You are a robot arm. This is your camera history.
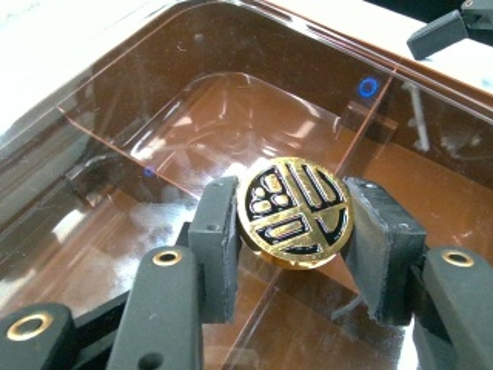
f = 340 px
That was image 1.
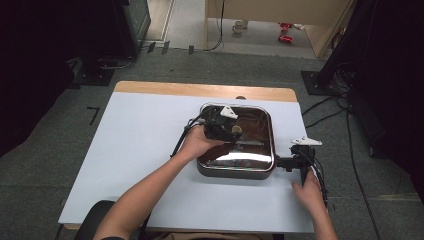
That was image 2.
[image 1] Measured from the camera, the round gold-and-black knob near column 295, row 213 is 93 mm away.
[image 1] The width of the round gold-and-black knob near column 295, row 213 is 32 mm.
